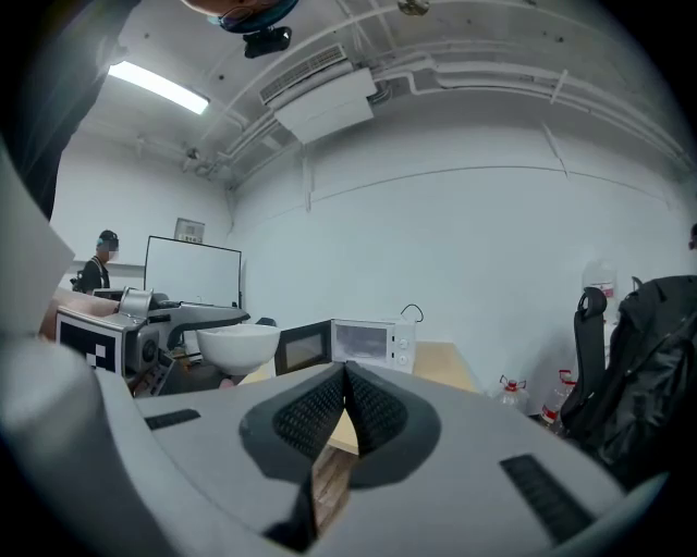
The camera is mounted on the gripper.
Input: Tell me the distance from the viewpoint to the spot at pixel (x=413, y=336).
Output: 62 cm.
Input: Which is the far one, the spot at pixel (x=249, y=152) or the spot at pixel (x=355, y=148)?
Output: The spot at pixel (x=249, y=152).
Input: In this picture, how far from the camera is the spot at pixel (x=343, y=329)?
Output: 82 cm.
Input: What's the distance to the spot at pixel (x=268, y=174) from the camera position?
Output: 198 cm.
